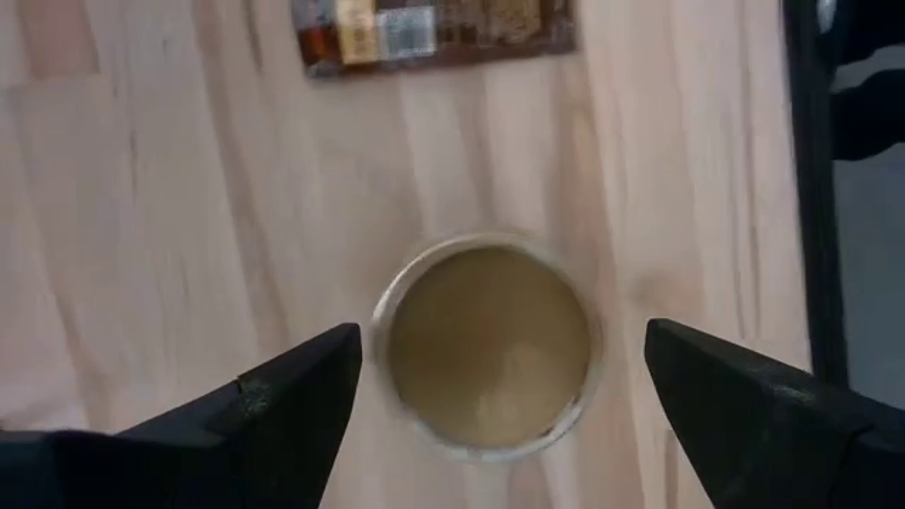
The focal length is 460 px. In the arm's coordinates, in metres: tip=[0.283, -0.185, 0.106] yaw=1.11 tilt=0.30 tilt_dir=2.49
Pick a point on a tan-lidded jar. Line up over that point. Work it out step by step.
Tan-lidded jar: at (487, 347)
Where the gripper would land: (495, 335)
Gap right in the image: about -0.002 m
Gap up in the image: about -0.003 m
Image right, in the arm's axes = (cos(yaw), sin(yaw)) = (cos(1.11), sin(1.11)) = (0.445, 0.896)
Image up, in the arm's axes = (-sin(yaw), cos(yaw)) = (-0.896, 0.445)
Move = gap right * image right + gap up * image up = -0.002 * (0.445, 0.896) + (-0.003) * (-0.896, 0.445) = (0.002, -0.003) m
Target = tip + move = (0.283, -0.185) + (0.002, -0.003) = (0.285, -0.188) m
Distance to move = sqrt(0.002^2 + (-0.003)^2) = 0.004 m
Already lined up (within 0.02 m)? 0.004 < 0.02, so yes
